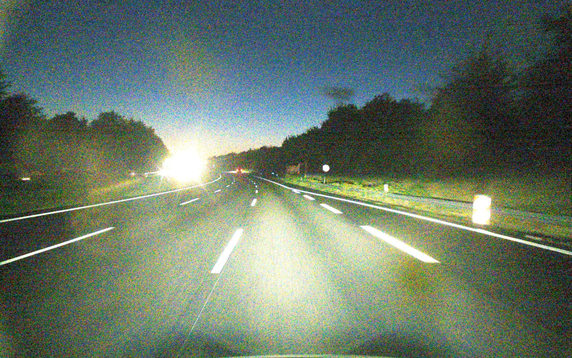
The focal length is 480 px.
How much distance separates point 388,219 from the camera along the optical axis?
56.3ft

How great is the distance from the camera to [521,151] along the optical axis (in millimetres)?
25426

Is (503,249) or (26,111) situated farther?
(26,111)

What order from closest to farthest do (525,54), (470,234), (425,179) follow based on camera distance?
(470,234)
(525,54)
(425,179)

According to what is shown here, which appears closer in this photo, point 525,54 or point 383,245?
point 383,245

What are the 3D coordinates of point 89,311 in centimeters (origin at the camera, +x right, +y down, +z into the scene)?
(-225, 143, 537)

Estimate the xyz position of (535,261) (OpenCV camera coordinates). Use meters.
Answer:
(4.51, 1.49, 8.85)

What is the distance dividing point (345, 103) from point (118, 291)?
205ft

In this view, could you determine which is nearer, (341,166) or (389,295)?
(389,295)

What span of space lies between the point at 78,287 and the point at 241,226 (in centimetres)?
808

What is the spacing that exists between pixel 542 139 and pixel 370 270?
17633 mm

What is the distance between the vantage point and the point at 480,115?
25.8m

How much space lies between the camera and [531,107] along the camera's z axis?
71.4ft

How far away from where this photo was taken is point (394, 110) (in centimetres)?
4460

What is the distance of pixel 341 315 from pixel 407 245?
5934 millimetres

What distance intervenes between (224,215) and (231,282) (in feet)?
36.9

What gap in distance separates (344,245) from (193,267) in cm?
382

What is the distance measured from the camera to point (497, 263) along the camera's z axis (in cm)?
855

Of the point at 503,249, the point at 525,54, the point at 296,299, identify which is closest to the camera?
the point at 296,299

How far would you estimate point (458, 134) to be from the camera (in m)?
27.4

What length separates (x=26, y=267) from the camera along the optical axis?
773 cm

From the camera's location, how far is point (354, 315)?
528 cm

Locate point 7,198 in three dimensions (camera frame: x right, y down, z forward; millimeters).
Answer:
(-11208, 833, 18998)
